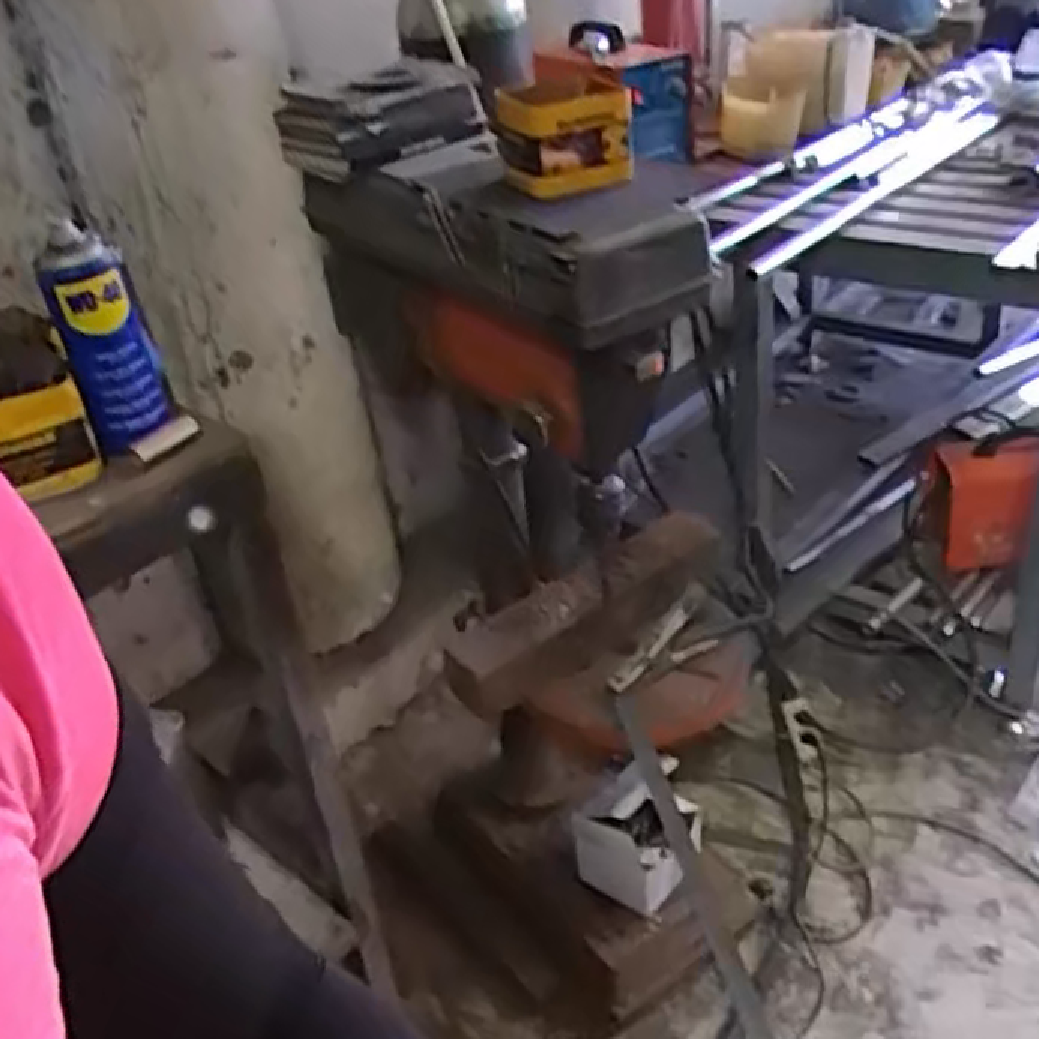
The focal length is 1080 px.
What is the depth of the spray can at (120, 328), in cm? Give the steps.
Edges: (54, 219), (160, 457)
Physical size ~ 21.9 cm
Size in the image = sqrt((160 - 54)**2 + (457 - 219)**2) = 261 px
Depth = focal length * physical size / size in the image = 1080 * 21.9 / 261 = 90.6 cm
